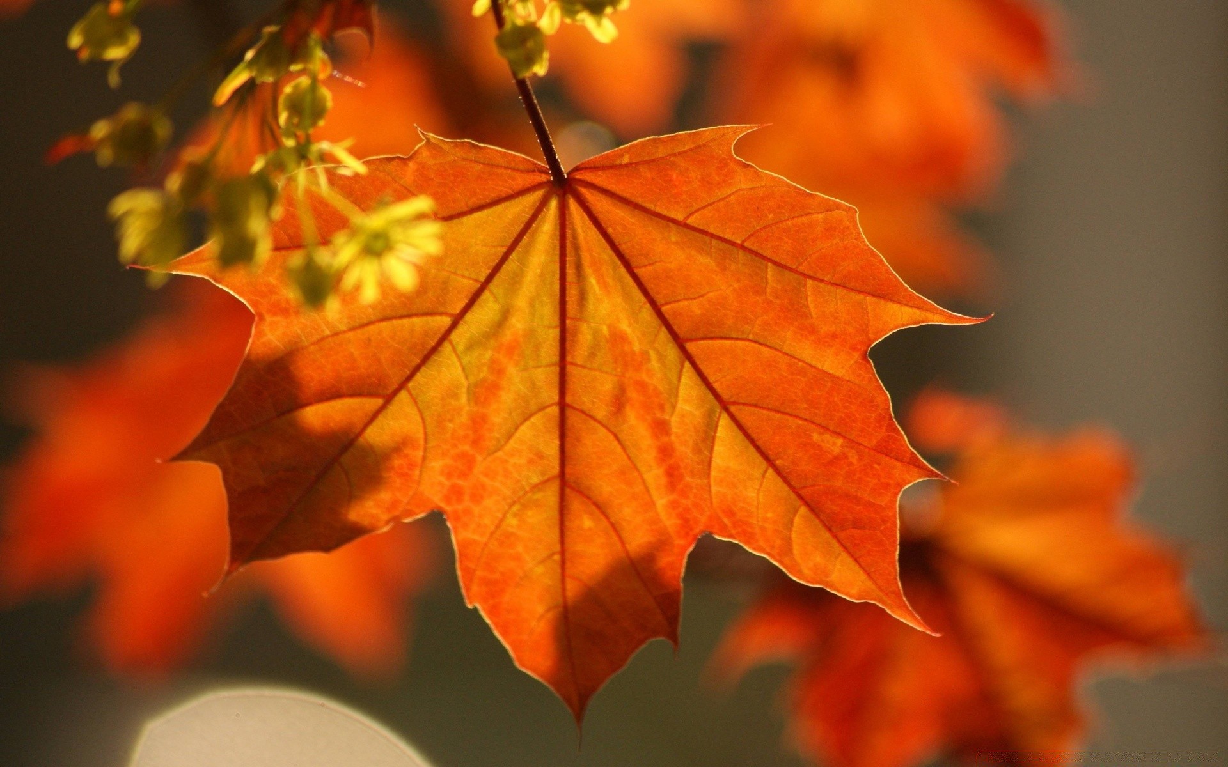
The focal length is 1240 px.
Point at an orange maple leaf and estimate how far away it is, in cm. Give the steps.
Location: (584, 392)
Endpoints: (216, 410), (966, 318)
Size in the image = sqrt((966 - 216)**2 + (410 - 318)**2) = 756 px
Actual size ~ 9.7 cm
Depth = focal length * actual size / size in the image = 1240 * 9.7 / 756 = 15.9 cm
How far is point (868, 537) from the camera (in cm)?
15.1
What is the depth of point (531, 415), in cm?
16.4
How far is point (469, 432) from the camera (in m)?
0.162
